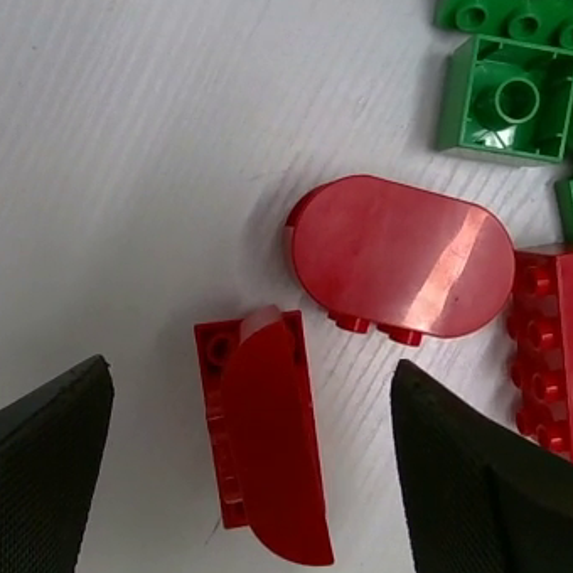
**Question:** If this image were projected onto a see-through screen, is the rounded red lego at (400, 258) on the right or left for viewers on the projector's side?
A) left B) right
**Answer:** B) right

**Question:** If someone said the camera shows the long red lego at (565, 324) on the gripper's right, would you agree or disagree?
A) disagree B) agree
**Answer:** B) agree

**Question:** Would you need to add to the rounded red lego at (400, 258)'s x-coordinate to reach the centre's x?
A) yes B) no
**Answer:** B) no

